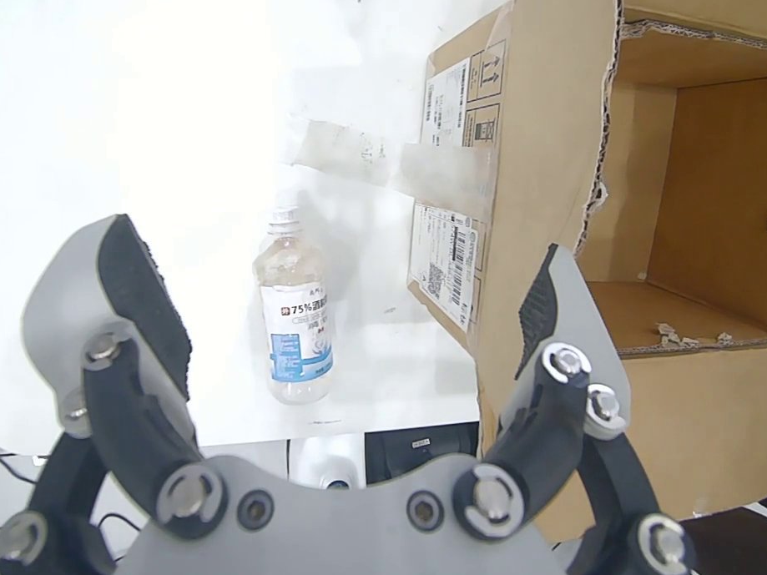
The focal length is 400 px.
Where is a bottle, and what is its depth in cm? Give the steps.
Pixel: (290, 269)
Opposite edges: (281, 193), (302, 403)
Size in the image = sqrt((302 - 281)**2 + (403 - 193)**2) = 211 px
Real size ~ 19.8 cm
Distance = focal length * real size / size in the image = 400 * 19.8 / 211 = 37.5 cm
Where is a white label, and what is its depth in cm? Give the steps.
Pixel: (294, 312)
Opposite edges: (292, 286), (302, 380)
Size in the image = sqrt((302 - 292)**2 + (380 - 286)**2) = 95 px
Real size ~ 8.7 cm
Distance = focal length * real size / size in the image = 400 * 8.7 / 95 = 36.6 cm
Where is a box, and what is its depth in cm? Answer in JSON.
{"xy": [679, 119], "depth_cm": 42.9}
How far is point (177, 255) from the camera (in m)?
0.385
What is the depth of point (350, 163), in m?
0.393
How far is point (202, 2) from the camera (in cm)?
34.5
